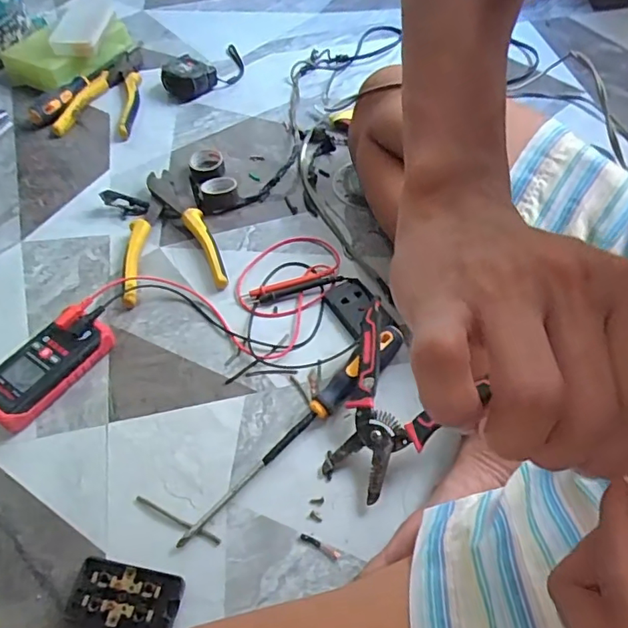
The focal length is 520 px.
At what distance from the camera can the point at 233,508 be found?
1.379 ft

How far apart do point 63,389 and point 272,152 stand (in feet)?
1.27

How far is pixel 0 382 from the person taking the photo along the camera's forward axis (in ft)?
1.51

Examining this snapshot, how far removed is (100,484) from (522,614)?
1.085 feet

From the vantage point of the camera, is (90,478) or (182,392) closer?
(90,478)

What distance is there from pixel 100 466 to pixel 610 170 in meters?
0.50

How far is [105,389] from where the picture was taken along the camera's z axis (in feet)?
1.58

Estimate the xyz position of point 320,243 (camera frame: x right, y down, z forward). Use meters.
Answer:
(0.007, -0.080, 0.591)

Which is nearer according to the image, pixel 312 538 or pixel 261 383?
pixel 312 538

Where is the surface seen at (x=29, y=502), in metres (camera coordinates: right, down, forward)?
(-0.233, 0.155, 0.428)

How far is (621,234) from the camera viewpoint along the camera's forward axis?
407 millimetres

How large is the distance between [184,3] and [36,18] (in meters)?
0.24

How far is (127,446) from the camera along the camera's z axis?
1.490 feet

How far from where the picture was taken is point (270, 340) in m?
0.51

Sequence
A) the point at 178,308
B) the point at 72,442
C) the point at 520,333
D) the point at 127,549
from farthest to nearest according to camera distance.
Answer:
the point at 178,308, the point at 72,442, the point at 127,549, the point at 520,333

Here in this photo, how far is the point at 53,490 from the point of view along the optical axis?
0.43 meters

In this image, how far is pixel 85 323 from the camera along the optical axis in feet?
1.61

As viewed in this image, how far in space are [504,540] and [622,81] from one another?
78.6 cm

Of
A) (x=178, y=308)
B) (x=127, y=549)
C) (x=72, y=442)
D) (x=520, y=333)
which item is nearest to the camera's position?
(x=520, y=333)

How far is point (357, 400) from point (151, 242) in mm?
309

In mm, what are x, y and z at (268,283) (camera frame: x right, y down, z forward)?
(-48, -32, 550)

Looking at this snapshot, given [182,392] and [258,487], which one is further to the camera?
[182,392]

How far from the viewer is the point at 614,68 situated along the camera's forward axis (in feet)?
2.75
